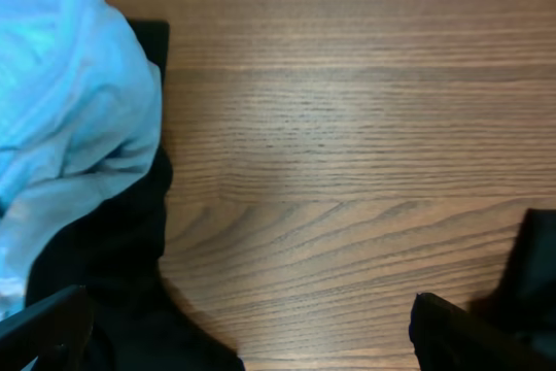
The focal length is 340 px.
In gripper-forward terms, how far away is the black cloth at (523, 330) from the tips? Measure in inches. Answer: 3.6 inches more.
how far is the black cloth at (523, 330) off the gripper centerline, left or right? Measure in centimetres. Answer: Probably 18.8 centimetres right.
